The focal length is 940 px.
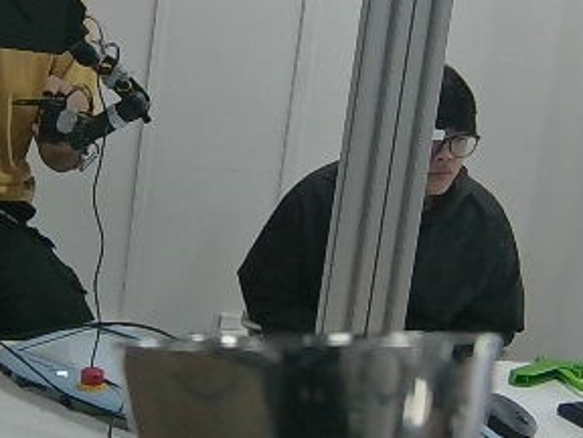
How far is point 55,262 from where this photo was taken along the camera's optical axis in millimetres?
1565

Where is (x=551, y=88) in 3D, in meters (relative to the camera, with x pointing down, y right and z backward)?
(-0.406, 0.803, -2.961)

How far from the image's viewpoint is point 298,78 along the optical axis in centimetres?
269.7

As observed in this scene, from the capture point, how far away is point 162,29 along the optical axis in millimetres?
2547

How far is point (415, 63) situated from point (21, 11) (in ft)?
2.25

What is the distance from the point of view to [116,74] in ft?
4.36

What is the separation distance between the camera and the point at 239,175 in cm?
271.5

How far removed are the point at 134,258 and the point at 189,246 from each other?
16.2cm

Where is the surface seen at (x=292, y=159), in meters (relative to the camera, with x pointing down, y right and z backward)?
(-0.175, 0.002, -2.744)

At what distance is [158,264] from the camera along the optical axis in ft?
8.83

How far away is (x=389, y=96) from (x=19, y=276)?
97.3 cm

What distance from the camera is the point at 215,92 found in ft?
8.65

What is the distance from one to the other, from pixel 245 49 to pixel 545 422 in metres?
1.57

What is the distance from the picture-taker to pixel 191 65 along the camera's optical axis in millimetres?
2597

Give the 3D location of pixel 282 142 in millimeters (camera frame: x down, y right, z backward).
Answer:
(-221, -27, -2733)

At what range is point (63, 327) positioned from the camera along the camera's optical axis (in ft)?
4.78
